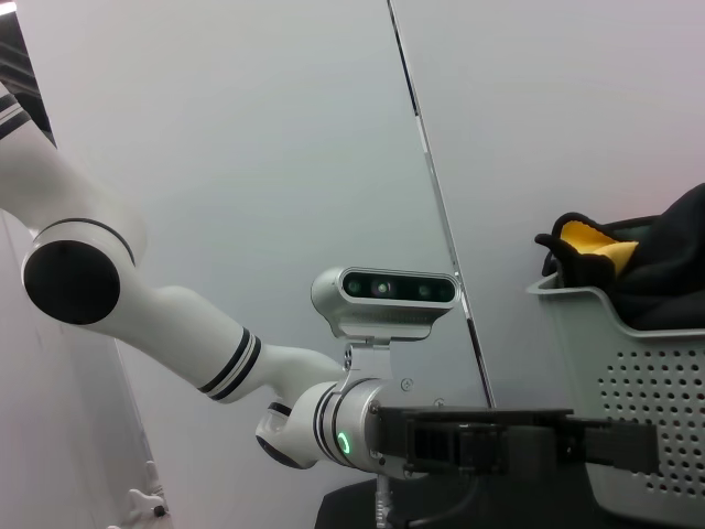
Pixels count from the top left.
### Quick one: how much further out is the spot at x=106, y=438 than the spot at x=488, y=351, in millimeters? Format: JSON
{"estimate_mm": 2123}

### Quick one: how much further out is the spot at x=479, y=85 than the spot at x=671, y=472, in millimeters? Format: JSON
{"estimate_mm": 195}

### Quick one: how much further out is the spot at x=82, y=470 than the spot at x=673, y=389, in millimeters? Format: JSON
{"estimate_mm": 2093}

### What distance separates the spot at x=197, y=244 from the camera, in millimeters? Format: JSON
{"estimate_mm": 702}

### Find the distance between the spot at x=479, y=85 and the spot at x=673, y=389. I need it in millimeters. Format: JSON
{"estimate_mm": 351}

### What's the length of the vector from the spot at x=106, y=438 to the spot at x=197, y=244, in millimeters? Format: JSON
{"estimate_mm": 2403}

